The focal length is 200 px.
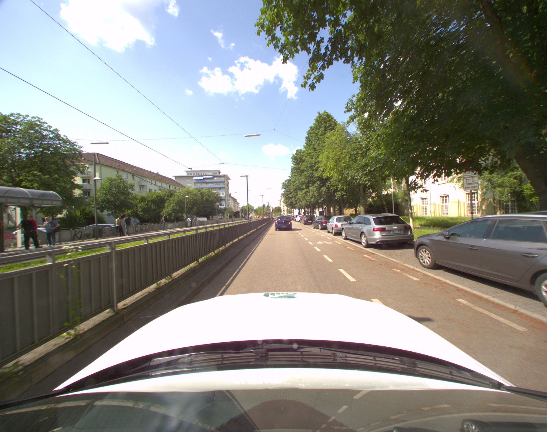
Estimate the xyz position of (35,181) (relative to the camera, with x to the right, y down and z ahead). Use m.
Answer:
(-23.13, -3.11, 19.61)

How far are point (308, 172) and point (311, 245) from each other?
1684cm

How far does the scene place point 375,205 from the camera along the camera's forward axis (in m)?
43.1

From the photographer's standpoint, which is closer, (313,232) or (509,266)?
(509,266)

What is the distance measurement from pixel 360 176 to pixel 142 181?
62.5 metres

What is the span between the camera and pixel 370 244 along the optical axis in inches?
353

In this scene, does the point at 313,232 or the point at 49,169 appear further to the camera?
the point at 49,169

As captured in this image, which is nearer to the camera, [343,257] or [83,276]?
[83,276]

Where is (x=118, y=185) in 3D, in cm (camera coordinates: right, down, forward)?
(-2142, -384, 2758)

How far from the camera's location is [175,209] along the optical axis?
43572 mm

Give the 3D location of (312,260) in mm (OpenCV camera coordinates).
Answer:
(1164, 1504, 6762)

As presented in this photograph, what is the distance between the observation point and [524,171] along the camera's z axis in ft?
19.7

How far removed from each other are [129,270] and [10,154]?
28043mm

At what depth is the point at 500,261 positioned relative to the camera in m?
3.71

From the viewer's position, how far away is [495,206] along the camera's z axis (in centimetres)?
2372

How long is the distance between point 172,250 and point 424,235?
6.36 m

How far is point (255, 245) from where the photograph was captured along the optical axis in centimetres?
1064

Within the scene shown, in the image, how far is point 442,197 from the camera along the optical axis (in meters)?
31.9

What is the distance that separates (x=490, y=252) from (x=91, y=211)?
134 ft

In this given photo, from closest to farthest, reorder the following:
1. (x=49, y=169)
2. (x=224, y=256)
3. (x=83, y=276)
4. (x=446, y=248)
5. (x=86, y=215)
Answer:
(x=83, y=276)
(x=446, y=248)
(x=224, y=256)
(x=49, y=169)
(x=86, y=215)

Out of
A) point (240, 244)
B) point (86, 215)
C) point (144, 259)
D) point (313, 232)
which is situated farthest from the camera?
point (86, 215)

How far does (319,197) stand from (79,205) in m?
29.5

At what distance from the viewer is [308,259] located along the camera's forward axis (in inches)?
278
